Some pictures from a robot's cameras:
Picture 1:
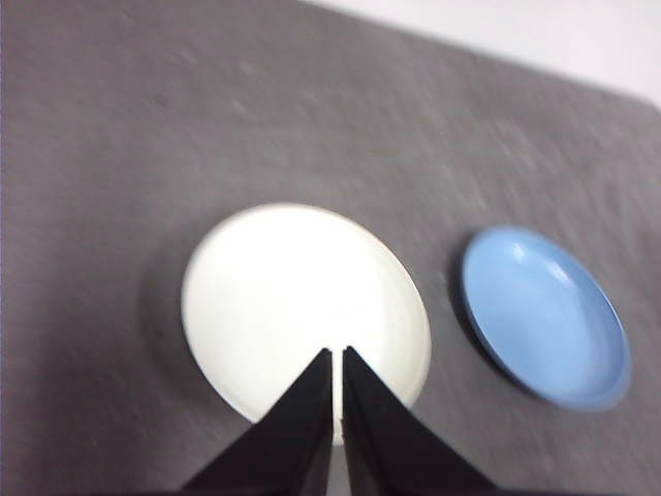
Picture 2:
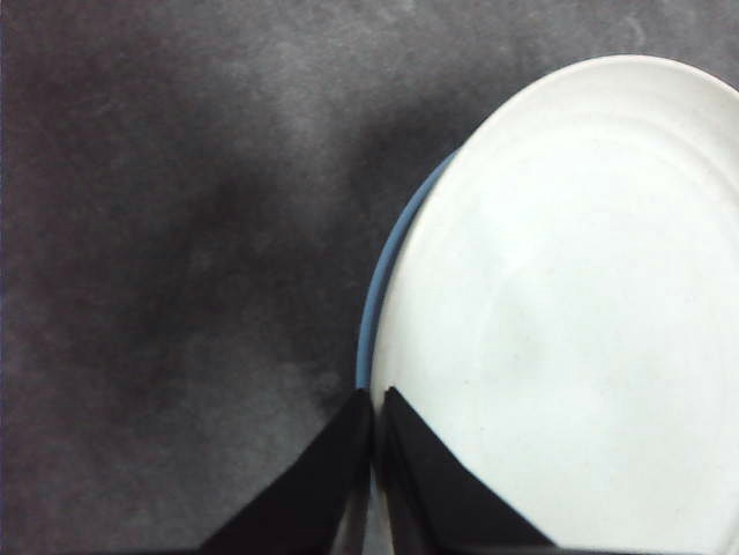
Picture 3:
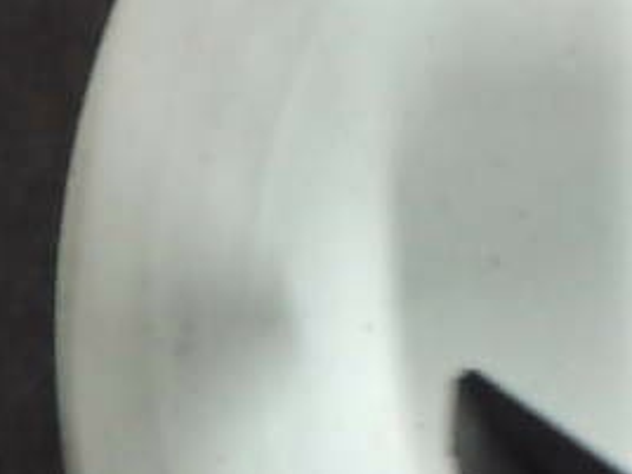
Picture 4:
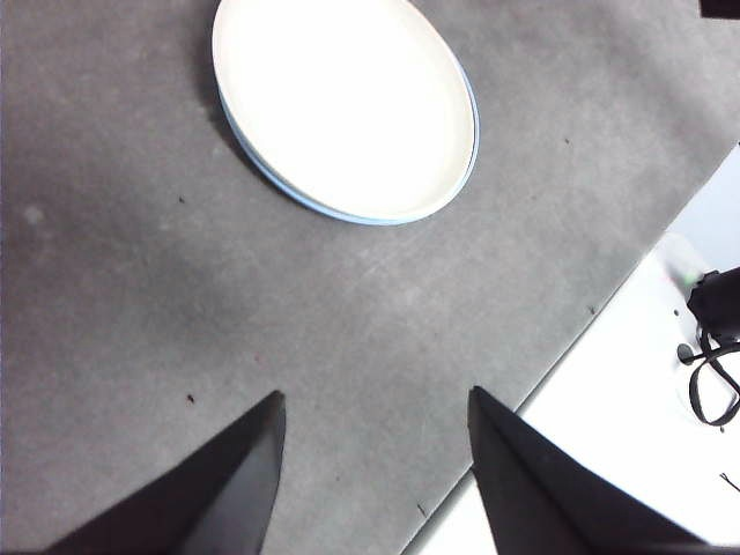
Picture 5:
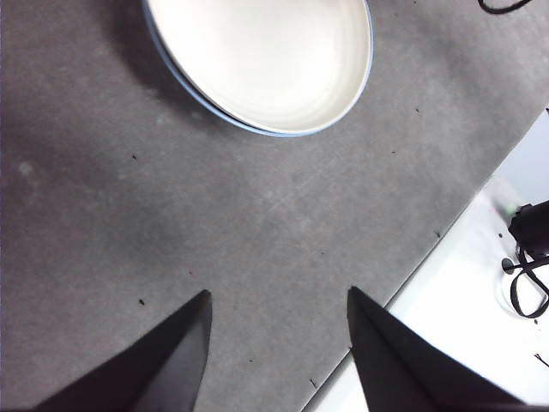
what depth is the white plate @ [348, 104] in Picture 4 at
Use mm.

401 millimeters

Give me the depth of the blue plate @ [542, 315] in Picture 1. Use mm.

498 millimeters

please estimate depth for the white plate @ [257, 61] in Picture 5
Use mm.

372 millimeters

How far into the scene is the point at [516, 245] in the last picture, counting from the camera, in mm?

488 millimeters

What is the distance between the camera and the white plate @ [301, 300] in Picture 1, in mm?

392 millimeters

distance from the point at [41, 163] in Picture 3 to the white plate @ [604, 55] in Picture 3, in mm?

78 millimeters

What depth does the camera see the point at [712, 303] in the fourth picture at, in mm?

481 millimeters

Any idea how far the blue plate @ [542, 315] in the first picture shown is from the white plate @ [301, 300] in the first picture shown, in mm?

271 millimeters

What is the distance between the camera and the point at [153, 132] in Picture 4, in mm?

337 millimeters

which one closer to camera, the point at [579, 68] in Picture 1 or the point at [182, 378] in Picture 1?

the point at [182, 378] in Picture 1

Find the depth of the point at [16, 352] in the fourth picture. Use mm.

274 millimeters

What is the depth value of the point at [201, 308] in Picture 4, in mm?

318 millimeters

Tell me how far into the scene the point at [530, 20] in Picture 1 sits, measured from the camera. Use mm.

792 millimeters

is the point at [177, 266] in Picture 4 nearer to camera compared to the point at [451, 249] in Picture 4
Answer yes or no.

yes

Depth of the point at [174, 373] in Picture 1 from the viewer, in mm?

322 millimeters

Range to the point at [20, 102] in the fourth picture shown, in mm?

310 millimeters

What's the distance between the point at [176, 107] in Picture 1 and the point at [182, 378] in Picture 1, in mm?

266 millimeters

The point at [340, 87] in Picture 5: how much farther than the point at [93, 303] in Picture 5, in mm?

93 millimeters

